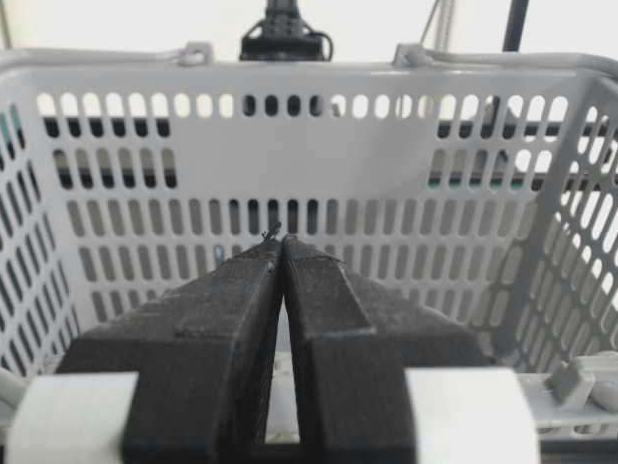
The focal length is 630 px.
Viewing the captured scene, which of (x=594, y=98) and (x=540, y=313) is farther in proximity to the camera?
(x=540, y=313)

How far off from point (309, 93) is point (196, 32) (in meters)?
0.83

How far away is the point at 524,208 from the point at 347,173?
0.501 feet

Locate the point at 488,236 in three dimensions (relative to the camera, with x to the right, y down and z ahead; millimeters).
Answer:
(150, 4, 533)

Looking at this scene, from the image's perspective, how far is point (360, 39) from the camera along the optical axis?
119.3 cm

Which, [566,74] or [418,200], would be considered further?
[418,200]

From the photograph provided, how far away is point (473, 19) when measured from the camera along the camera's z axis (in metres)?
1.20

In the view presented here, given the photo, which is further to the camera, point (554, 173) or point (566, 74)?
point (554, 173)

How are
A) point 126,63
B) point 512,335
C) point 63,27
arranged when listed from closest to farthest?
point 126,63
point 512,335
point 63,27

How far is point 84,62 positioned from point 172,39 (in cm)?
83.0

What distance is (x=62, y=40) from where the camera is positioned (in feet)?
3.91

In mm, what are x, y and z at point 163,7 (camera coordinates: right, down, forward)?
(-269, -415, 1156)

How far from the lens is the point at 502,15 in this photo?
120.0 centimetres

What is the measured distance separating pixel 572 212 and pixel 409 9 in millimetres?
790

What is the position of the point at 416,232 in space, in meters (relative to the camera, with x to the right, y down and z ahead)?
(0.089, 0.001, 0.527)

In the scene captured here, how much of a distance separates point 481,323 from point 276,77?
299 millimetres

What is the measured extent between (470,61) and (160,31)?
2.930 ft

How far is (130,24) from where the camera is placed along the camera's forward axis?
1174 millimetres

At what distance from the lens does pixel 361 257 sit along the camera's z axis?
1.768 ft

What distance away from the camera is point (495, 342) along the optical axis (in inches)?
22.49

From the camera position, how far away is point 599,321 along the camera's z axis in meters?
0.44

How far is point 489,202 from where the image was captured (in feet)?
1.73

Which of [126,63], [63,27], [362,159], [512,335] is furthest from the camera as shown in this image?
[63,27]
